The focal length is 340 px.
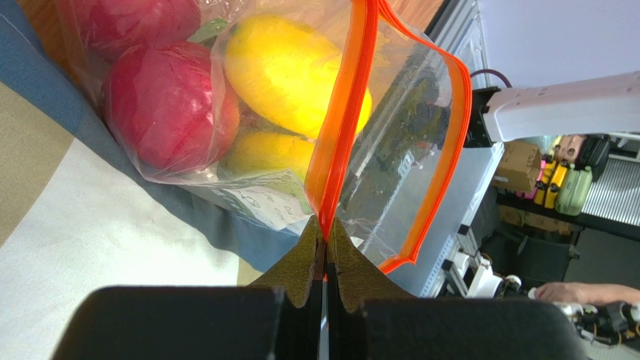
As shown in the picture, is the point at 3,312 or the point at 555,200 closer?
the point at 3,312

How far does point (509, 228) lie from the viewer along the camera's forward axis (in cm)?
396.9

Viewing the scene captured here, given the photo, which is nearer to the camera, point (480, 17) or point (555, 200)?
point (480, 17)

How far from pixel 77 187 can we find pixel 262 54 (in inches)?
4.08

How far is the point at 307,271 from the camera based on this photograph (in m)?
0.087

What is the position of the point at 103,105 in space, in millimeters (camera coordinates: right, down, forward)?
(-109, -37, 173)

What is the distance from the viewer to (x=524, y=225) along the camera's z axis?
388.2 centimetres

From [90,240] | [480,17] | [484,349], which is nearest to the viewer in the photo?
[484,349]

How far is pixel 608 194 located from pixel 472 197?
3.566 meters

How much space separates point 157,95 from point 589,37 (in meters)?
0.770

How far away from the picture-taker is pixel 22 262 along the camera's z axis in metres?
0.134

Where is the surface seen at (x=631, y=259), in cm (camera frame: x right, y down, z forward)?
(301.3, 76.9, 320.4)

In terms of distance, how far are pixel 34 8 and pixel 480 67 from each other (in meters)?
0.799

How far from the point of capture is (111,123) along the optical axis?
171mm

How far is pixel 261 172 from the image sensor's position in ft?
0.613

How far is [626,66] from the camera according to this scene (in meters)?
0.629

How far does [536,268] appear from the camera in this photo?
10.066 feet
